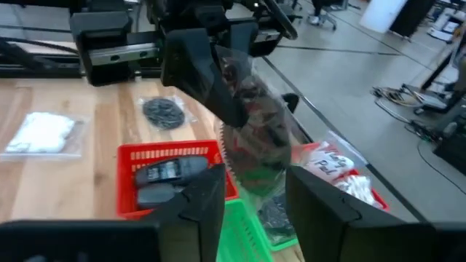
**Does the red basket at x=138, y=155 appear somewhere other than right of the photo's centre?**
Yes.

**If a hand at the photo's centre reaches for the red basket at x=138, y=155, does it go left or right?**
Left.

